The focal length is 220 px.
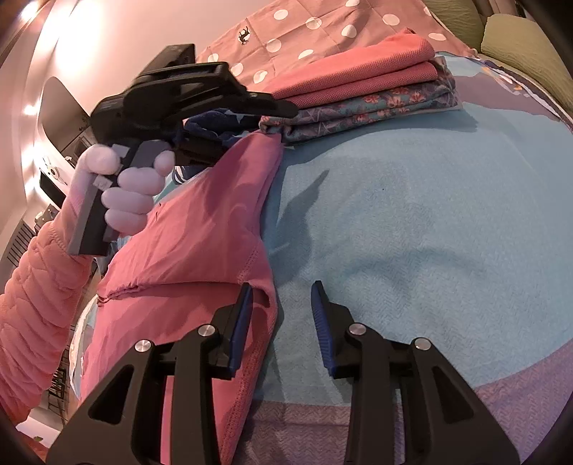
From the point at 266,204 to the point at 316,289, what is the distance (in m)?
0.109

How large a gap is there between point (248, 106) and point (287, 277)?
0.127 metres

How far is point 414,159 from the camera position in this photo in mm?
140

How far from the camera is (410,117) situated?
0.169 metres

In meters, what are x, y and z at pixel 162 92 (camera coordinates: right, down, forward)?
(-0.082, -0.095, 0.110)

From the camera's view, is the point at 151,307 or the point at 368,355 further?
the point at 151,307

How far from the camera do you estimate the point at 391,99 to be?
15.8 cm

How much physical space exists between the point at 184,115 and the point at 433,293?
188 mm

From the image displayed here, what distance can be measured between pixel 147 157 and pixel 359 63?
0.204 metres

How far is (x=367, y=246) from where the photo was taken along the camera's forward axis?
12.1cm

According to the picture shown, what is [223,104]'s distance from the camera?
0.134 meters

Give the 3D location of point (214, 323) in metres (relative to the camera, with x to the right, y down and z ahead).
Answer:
(-0.030, 0.040, 0.086)

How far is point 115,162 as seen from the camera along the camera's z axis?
4.98 inches

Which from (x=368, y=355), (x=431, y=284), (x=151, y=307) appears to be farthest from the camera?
(x=151, y=307)

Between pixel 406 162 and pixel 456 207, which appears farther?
pixel 406 162

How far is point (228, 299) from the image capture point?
0.139 metres

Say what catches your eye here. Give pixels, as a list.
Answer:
- pink garment [201, 229]

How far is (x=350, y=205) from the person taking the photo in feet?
0.479
